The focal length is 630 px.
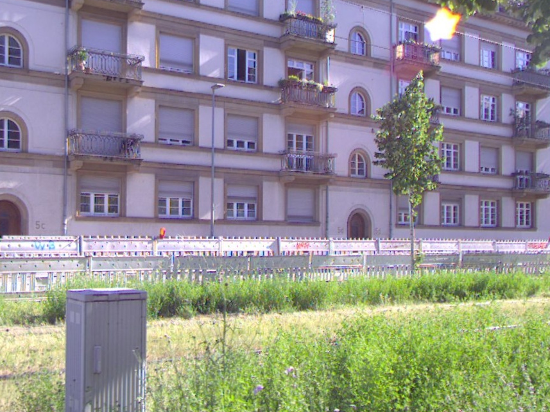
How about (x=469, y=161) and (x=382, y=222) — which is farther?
(x=469, y=161)

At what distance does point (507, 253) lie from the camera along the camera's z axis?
77.4ft

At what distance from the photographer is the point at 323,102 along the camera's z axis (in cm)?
3230

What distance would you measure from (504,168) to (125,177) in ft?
86.9

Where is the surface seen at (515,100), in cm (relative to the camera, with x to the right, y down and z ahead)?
(1536, -658, 4432)

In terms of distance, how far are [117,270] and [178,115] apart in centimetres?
1515

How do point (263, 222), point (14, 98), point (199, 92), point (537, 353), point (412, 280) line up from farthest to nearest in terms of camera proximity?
point (263, 222)
point (199, 92)
point (14, 98)
point (412, 280)
point (537, 353)

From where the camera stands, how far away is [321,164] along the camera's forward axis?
107 ft

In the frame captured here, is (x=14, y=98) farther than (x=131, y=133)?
No

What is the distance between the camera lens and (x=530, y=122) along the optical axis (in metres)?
44.8

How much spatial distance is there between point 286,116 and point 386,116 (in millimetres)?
13325

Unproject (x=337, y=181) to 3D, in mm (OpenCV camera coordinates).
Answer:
(3154, -1228, 34041)

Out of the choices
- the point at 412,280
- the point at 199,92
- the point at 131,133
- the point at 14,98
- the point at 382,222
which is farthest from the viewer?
the point at 382,222

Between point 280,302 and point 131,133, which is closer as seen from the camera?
point 280,302

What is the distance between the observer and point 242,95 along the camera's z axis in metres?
30.2

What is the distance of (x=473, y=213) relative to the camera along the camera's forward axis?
134ft

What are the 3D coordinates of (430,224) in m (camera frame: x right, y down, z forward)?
(8.86, 1.06, 38.51)

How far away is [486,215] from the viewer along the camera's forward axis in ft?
138

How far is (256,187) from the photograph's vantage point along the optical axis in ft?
101

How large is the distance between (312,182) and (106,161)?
1143cm

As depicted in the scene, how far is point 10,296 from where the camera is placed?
12463 mm

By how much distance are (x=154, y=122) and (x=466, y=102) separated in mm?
21555

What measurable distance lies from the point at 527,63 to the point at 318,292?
9.09 m
